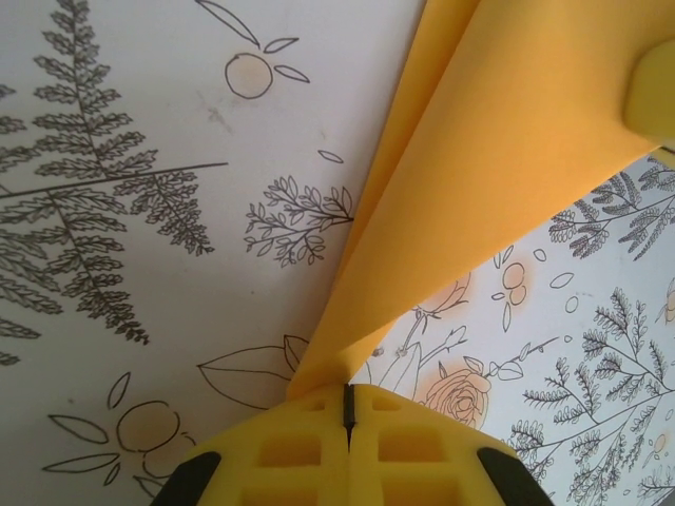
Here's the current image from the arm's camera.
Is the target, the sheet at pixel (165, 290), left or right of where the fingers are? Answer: The answer is left.
